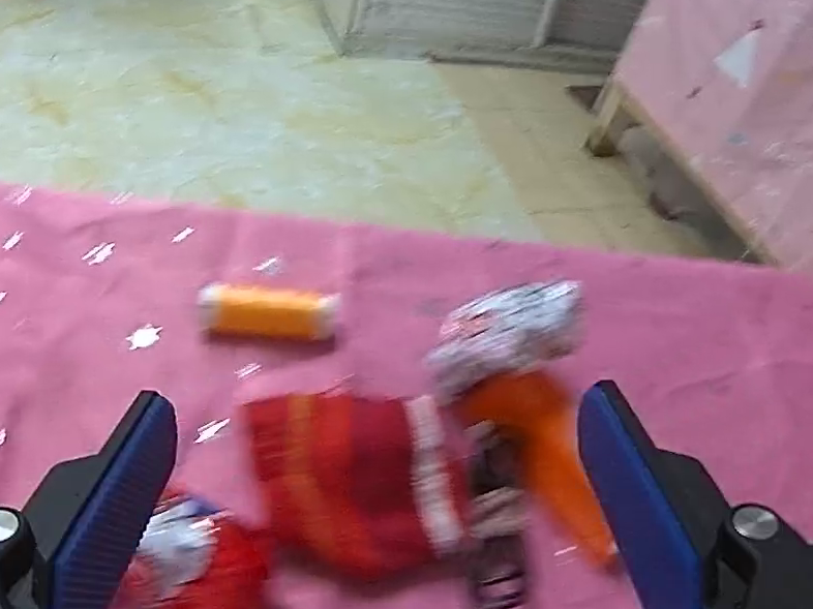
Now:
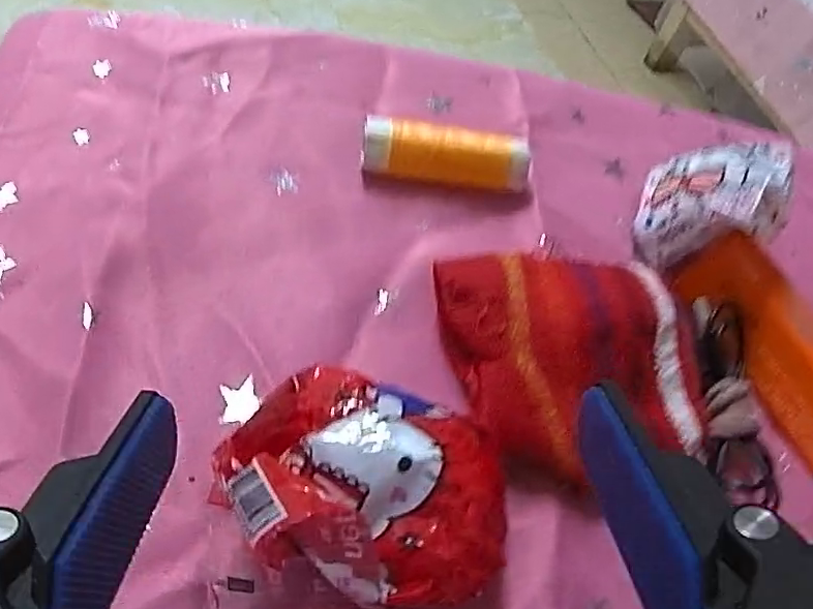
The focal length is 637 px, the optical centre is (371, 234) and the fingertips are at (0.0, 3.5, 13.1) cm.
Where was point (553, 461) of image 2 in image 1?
[321, 554]
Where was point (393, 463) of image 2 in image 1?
[174, 547]
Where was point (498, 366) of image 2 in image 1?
[277, 482]
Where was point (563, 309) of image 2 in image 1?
[336, 439]
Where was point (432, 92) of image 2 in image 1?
[272, 254]
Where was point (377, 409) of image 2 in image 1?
[174, 511]
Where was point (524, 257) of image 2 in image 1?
[317, 397]
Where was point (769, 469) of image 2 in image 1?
[523, 565]
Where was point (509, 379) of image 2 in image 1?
[281, 493]
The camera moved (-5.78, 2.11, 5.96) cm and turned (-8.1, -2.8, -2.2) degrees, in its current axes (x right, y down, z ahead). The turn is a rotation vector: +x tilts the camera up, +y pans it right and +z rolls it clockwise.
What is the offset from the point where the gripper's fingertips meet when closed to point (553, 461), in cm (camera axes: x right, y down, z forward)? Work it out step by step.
Match in image 1: (321, 554)
Lens distortion: too large to triangulate
Depth ≈ 15.4 cm
Right of the camera ≈ 4.8 cm
Down from the camera ≈ 5.9 cm
From the fingertips = (right, down, depth) − fingertips = (4.8, 5.9, 15.4) − (0.0, 3.5, 13.1) = (4.8, 2.4, 2.3) cm
Between the fingers? no
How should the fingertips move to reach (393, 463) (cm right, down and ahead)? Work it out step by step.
Match in image 1: (174, 547)
Lens distortion: too large to triangulate
Depth ≈ 12.4 cm
Right of the camera ≈ 0.4 cm
Down from the camera ≈ 4.7 cm
From the fingertips = (right, down, depth) − fingertips = (0.4, 4.7, 12.4) − (0.0, 3.5, 13.1) = (0.4, 1.2, -0.7) cm
Between the fingers? yes
